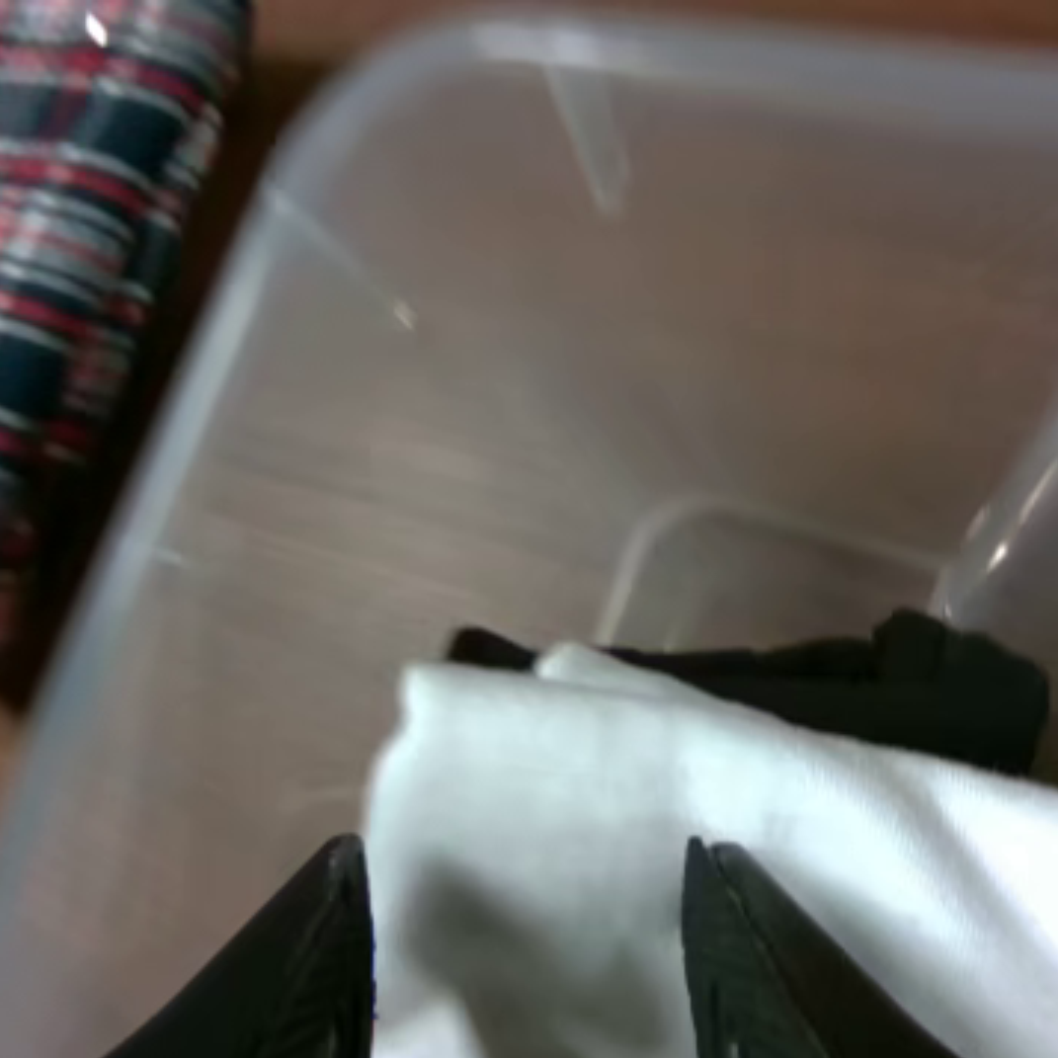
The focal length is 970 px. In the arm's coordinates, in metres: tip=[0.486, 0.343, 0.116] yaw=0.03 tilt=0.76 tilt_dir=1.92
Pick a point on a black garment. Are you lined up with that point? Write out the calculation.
Black garment: at (926, 691)
Going straight down, the gripper lands at: (567, 879)
Error right in the image ≈ 0.041 m
Error up in the image ≈ 0.024 m
Image right, in the arm's axes = (cos(yaw), sin(yaw)) = (cos(0.03), sin(0.03)) = (1.000, 0.030)
Image up, in the arm's axes = (-sin(yaw), cos(yaw)) = (-0.030, 1.000)
Move = error right × image right + error up × image up = 0.041 × (1.000, 0.030) + 0.024 × (-0.030, 1.000) = (0.040, 0.025) m
Goal = tip + move = (0.486, 0.343) + (0.040, 0.025) = (0.526, 0.368) m
Length of the move = √(0.040² + 0.025²) = 0.047 m
Lined up (within 0.02 m)? 0.047 ≥ 0.02, so no
